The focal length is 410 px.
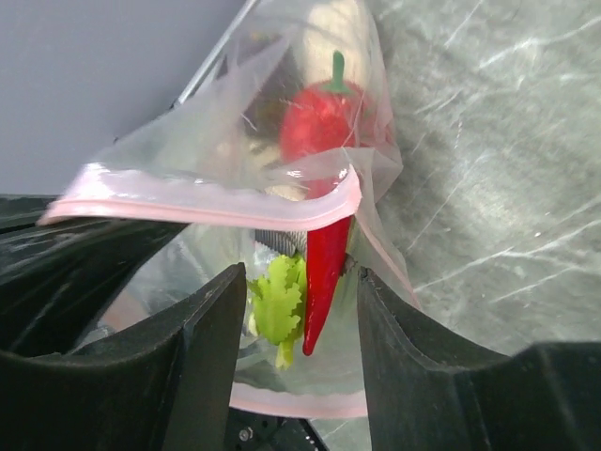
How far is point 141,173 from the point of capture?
0.12 meters

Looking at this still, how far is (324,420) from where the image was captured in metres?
0.35

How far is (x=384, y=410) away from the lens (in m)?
0.09

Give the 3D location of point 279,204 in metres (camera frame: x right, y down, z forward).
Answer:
(-0.006, -0.007, 0.128)

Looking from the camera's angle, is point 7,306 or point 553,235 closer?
point 7,306

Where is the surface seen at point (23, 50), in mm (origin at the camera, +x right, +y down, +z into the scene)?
(-263, -166, 391)

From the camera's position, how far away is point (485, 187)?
0.30 meters

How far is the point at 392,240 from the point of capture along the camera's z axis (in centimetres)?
33.7

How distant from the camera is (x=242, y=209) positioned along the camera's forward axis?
123mm

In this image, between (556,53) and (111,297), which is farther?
(556,53)

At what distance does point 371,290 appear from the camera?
0.377 feet

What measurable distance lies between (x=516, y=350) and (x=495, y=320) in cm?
2.4

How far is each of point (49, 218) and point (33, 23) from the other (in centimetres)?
35.9

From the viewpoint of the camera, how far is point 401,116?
13.47 inches

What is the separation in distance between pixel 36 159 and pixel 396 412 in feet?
1.75

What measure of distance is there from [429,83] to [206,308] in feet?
0.98

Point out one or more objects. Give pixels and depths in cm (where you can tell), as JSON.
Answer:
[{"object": "green leaf", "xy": [278, 301], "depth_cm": 26.7}, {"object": "red pepper", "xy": [323, 117]}, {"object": "clear zip-top bag", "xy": [192, 151]}, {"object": "red chili", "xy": [323, 282]}]

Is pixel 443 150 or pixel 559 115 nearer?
pixel 559 115
